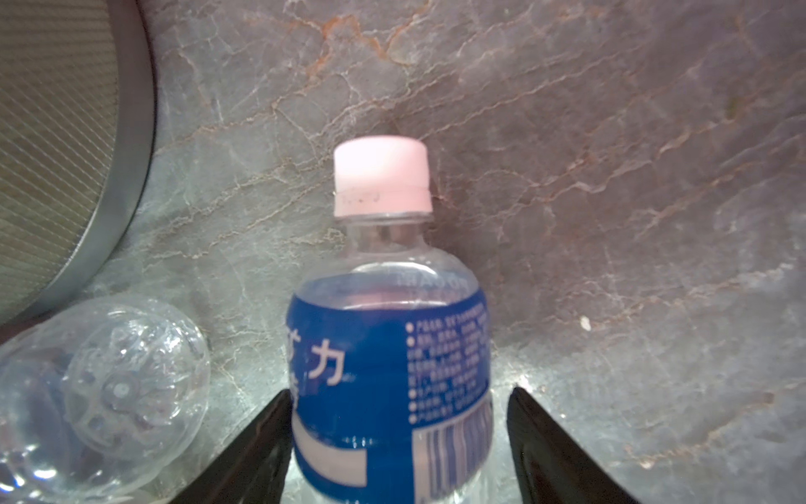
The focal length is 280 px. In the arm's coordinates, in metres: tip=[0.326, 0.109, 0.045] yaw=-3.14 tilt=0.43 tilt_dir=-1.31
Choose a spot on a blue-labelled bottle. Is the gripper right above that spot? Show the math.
Blue-labelled bottle: at (387, 349)
Spot straight below the gripper: (395, 406)
Offset right in the image ≈ 0.002 m
Offset up in the image ≈ 0.029 m
Image right, in the arm's axes = (cos(yaw), sin(yaw)) = (cos(-3.14), sin(-3.14)) = (-1.000, -0.002)
Image up, in the arm's axes = (-sin(yaw), cos(yaw)) = (0.002, -1.000)
Move = offset right × image right + offset up × image up = 0.002 × (-1.000, -0.002) + 0.029 × (0.002, -1.000) = (-0.002, -0.029) m
Target = tip + move = (0.326, 0.109) + (-0.002, -0.029) = (0.324, 0.080) m
Length of the move = √((-0.002)² + (-0.029)²) = 0.029 m
Lined up (within 0.02 m)? 0.029 ≥ 0.02, so no
